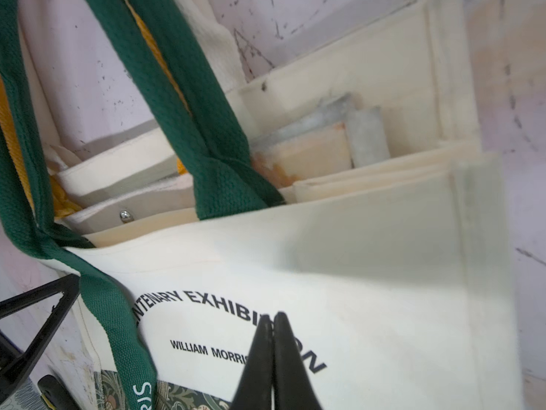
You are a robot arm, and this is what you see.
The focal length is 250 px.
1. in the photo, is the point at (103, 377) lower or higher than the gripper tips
lower
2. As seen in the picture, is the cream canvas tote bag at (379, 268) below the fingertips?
no
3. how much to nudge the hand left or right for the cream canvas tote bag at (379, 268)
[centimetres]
right: 4.1 centimetres
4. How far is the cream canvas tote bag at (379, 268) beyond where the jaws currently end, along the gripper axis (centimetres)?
0.9 centimetres
